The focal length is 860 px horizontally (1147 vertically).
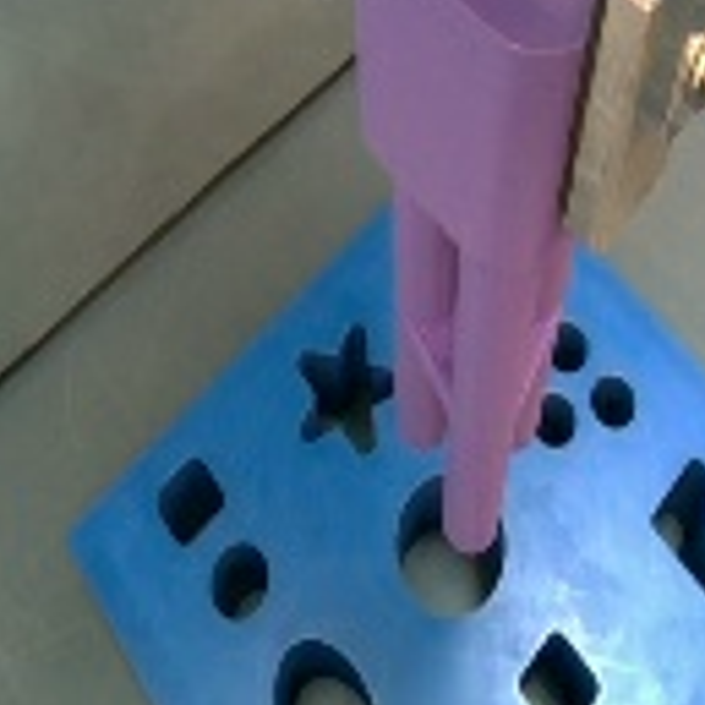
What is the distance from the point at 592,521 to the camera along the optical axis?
0.339 metres

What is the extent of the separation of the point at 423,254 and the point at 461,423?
0.108ft

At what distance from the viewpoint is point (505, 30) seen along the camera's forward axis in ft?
0.401

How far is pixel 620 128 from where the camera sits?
0.405 ft

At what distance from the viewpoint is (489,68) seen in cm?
12.7

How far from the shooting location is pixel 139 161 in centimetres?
44.1

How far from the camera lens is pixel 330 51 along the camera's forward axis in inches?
18.83

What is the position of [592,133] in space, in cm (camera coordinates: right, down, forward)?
(3.7, -2.5, 12.9)

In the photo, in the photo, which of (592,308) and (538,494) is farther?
(592,308)

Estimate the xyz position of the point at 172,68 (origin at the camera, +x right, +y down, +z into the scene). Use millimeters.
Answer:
(-92, -110, 439)

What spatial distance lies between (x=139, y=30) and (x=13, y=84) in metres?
0.062

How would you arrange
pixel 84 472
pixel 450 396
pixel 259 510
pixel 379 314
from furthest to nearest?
1. pixel 84 472
2. pixel 379 314
3. pixel 259 510
4. pixel 450 396

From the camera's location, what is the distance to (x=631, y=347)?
36.3 cm

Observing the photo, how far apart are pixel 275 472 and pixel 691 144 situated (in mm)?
268

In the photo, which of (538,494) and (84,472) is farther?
(84,472)

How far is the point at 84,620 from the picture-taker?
15.52 inches

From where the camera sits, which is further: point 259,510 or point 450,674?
point 259,510

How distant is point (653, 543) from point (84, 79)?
30.6 cm

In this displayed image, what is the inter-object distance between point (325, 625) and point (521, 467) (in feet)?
0.296

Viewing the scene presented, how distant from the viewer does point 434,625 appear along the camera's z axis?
33.0 cm

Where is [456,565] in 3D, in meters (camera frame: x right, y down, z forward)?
(0.046, 0.069, 0.382)

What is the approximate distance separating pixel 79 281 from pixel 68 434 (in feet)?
0.190

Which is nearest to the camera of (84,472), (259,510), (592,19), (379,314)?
(592,19)
